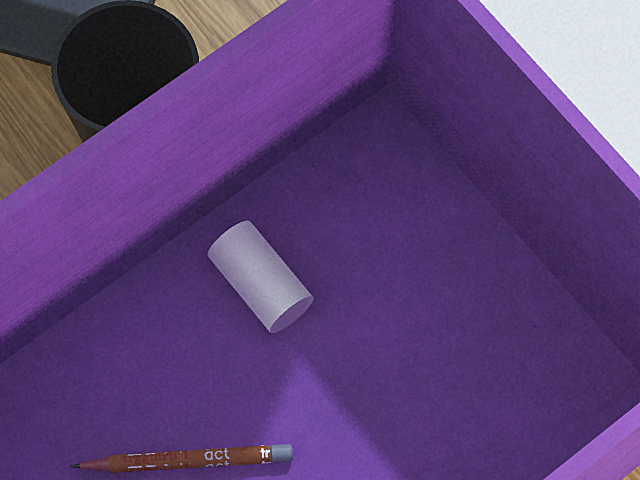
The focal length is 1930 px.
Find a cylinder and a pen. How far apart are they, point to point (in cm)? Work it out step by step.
Cylinder: at (260, 276), depth: about 101.6 cm
Pen: at (190, 459), depth: about 100.1 cm
Offset in the image plane: about 10.1 cm
Depth offset = 101.6 - 100.1 = 1.5 cm
Total distance = sqrt(offset in the image plane^2 + depth offset^2) = sqrt(10.1^2 + 1.5^2) = 10.2 cm
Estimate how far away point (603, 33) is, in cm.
215.0
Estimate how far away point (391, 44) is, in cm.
103.8
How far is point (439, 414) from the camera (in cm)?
102.1
